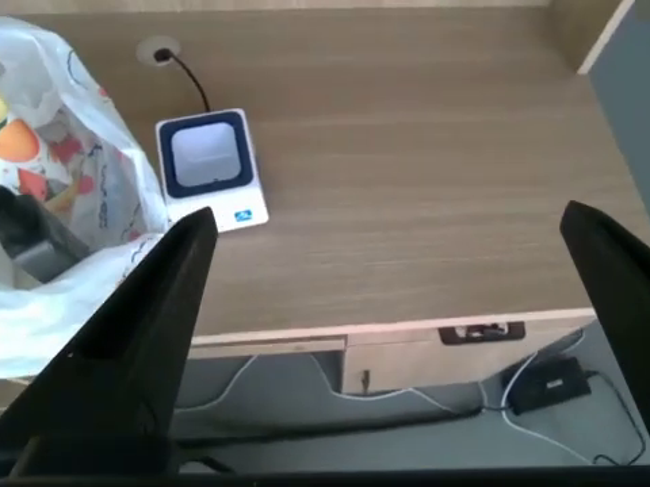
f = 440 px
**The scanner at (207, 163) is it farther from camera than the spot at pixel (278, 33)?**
no

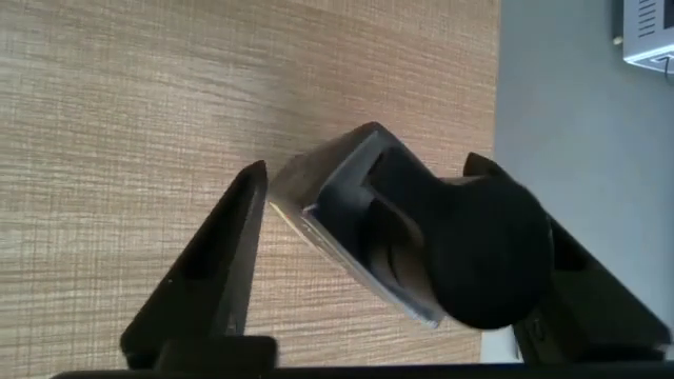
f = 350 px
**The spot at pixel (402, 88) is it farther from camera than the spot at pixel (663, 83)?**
no

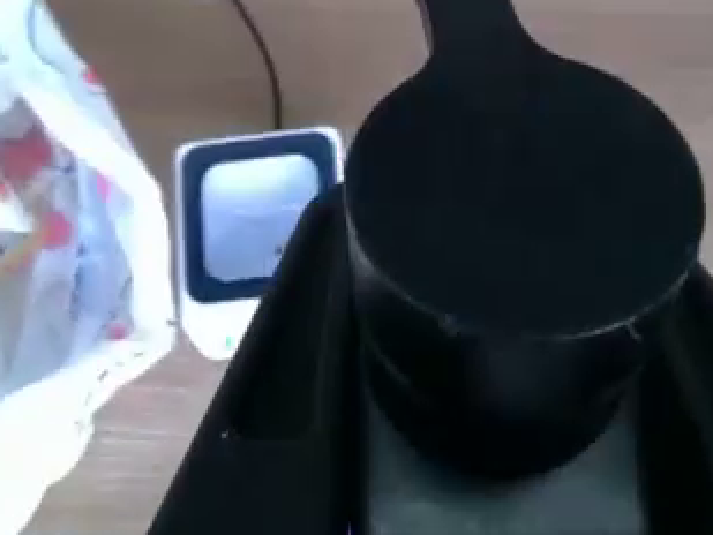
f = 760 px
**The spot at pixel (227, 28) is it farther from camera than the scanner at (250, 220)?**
yes

